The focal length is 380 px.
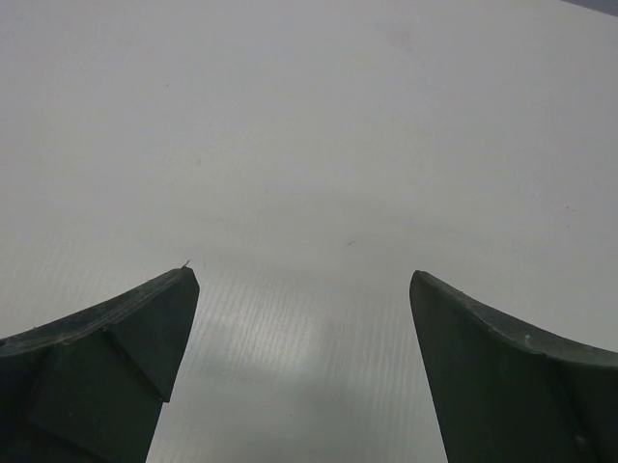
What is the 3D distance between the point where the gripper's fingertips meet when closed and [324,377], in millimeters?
111

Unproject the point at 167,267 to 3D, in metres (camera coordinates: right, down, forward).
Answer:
(-0.094, 0.021, 0.244)

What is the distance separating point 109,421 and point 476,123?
1.062 ft

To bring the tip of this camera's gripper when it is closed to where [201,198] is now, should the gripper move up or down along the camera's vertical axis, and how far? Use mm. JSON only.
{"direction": "up", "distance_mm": 42}

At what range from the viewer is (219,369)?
22.7cm

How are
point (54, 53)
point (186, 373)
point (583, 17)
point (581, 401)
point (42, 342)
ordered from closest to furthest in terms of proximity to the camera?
1. point (581, 401)
2. point (42, 342)
3. point (186, 373)
4. point (54, 53)
5. point (583, 17)

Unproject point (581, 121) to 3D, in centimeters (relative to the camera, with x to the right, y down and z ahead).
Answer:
(23.8, -10.1, 33.2)

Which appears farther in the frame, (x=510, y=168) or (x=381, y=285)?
(x=510, y=168)

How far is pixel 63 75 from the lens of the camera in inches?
11.14

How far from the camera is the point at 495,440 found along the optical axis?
78 millimetres

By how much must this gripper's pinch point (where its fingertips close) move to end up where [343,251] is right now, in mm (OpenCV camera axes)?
(25, -5, 113)

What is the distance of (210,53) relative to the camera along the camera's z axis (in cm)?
30.6

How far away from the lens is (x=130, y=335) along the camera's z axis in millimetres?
98

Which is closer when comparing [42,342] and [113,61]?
[42,342]

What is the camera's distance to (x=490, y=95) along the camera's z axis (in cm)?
32.8

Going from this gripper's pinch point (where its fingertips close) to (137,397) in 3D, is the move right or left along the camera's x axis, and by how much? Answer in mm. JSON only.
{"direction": "left", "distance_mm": 43}

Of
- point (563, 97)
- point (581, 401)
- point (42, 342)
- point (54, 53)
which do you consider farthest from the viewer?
point (563, 97)

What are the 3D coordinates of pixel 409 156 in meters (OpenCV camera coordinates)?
(0.076, -0.062, 0.296)

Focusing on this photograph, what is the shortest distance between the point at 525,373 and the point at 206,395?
0.649 feet

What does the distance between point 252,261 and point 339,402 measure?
10.4 centimetres

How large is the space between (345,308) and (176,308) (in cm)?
14.1

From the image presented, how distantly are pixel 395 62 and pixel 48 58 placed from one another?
27.8 centimetres

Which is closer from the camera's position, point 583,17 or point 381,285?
point 381,285

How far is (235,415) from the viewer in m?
0.22

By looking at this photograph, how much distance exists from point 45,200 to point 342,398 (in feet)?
0.76

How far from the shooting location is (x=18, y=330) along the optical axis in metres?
0.22

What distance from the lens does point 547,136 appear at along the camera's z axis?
0.32m
